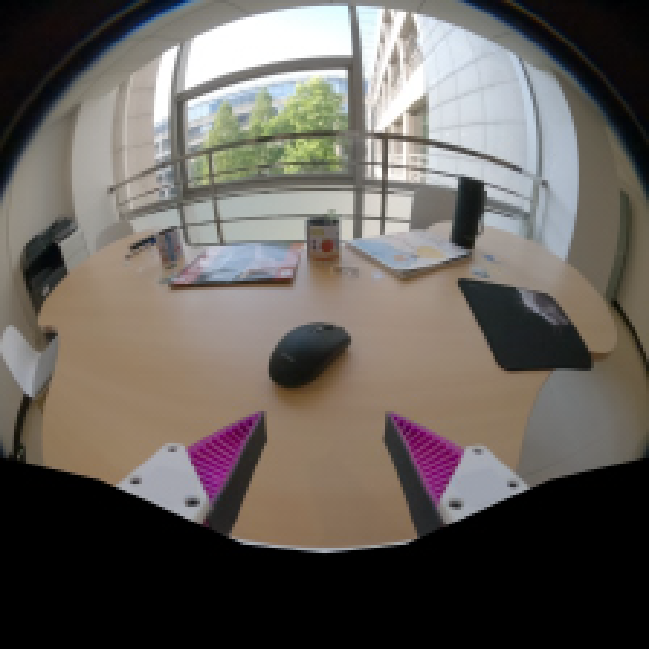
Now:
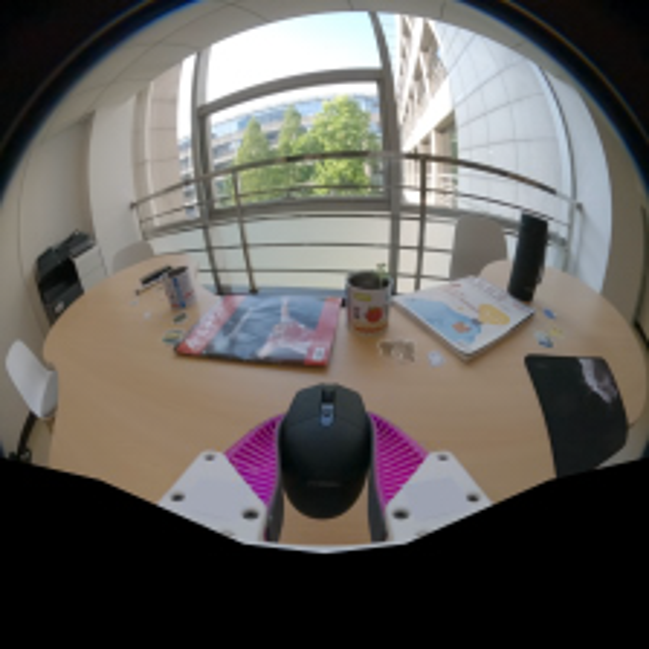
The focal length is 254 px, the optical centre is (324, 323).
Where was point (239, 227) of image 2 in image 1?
[212, 204]
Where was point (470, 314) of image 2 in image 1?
[410, 251]
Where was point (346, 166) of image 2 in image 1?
[317, 146]
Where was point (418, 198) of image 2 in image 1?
[381, 173]
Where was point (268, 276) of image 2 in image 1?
hidden
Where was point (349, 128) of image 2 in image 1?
[320, 110]
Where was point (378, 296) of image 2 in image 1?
[329, 231]
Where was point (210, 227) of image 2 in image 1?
[184, 206]
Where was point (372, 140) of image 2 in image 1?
[342, 121]
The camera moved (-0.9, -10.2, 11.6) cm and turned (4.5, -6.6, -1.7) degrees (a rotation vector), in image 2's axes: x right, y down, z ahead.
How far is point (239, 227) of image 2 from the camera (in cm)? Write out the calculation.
In image 1: (212, 204)
Lens distortion: too large to triangulate
Depth ≈ 180.5 cm
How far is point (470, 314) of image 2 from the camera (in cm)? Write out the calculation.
In image 1: (410, 251)
Lens distortion: too large to triangulate
Depth ≈ 42.2 cm
